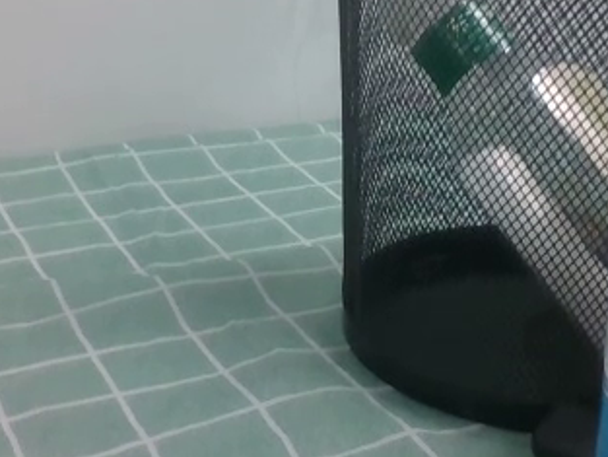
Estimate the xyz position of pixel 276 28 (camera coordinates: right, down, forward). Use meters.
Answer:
(-0.018, -0.132, 0.778)

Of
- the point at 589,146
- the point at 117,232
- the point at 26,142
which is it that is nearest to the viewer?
the point at 589,146

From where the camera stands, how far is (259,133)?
0.79m

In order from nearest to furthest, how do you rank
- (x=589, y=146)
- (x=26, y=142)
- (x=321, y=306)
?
(x=589, y=146) < (x=321, y=306) < (x=26, y=142)

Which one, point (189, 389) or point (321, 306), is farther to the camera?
point (321, 306)

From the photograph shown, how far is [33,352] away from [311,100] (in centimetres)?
36.2

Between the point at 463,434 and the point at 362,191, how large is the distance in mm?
105

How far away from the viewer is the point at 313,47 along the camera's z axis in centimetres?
79.7

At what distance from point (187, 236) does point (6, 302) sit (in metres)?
0.12

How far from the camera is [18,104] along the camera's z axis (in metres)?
0.71

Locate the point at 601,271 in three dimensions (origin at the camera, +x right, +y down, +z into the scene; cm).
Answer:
(11.2, 1.6, 44.6)

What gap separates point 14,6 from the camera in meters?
0.69

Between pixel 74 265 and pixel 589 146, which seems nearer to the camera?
pixel 589 146

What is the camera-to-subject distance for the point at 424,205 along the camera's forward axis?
1.531 ft

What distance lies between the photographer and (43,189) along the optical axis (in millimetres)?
676

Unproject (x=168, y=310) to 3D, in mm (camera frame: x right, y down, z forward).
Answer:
(-63, 38, 542)

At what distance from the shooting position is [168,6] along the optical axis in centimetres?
73.6

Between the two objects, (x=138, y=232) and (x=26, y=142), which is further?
(x=26, y=142)

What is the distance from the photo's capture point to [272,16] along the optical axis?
2.538 feet

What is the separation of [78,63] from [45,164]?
0.07 m

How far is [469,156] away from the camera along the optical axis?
452 mm

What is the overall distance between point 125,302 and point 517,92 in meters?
0.22

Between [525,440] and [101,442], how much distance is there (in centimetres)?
16.0
